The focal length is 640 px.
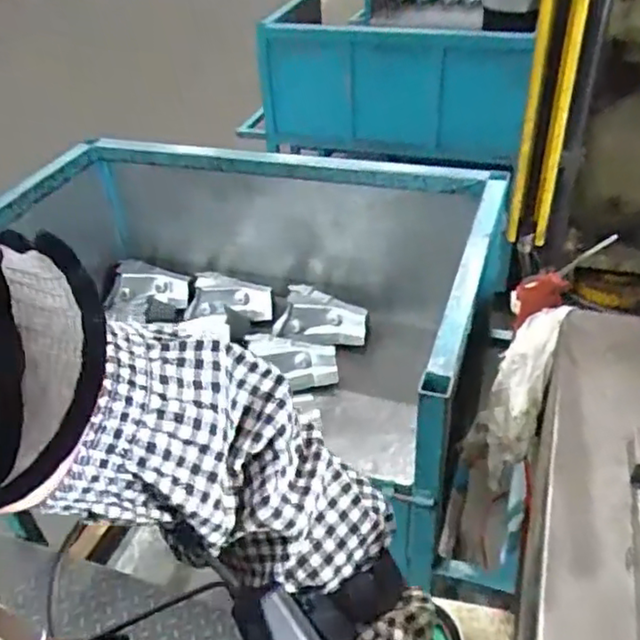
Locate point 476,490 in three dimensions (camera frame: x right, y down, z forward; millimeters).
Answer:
(458, 497, 1865)

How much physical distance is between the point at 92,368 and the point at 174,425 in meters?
0.066

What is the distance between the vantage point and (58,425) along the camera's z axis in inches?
8.71

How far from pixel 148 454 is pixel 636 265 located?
2632mm

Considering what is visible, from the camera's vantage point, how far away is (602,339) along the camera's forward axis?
0.796m

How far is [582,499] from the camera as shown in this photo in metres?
0.639

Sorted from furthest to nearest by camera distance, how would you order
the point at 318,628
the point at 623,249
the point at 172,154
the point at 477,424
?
the point at 623,249 → the point at 172,154 → the point at 477,424 → the point at 318,628

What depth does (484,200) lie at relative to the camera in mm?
1230

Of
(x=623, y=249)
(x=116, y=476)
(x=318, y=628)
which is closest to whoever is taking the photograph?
(x=116, y=476)

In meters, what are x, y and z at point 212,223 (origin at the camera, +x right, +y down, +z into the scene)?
(-0.260, -0.234, 1.553)

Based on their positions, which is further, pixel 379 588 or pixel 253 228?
pixel 253 228

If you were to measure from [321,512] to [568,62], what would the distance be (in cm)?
60.4

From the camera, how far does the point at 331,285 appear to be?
160.7cm

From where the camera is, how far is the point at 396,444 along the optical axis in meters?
1.290

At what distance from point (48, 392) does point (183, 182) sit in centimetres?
130.0

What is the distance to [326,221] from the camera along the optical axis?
4.829 ft

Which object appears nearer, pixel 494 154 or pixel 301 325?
pixel 301 325

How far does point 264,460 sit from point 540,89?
622mm

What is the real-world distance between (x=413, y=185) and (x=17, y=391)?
3.803 feet

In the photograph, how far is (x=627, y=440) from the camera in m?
0.668

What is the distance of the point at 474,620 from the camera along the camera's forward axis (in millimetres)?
553

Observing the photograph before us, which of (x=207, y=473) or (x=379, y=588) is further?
(x=379, y=588)

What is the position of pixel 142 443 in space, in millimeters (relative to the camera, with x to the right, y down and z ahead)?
(-78, 54, 280)
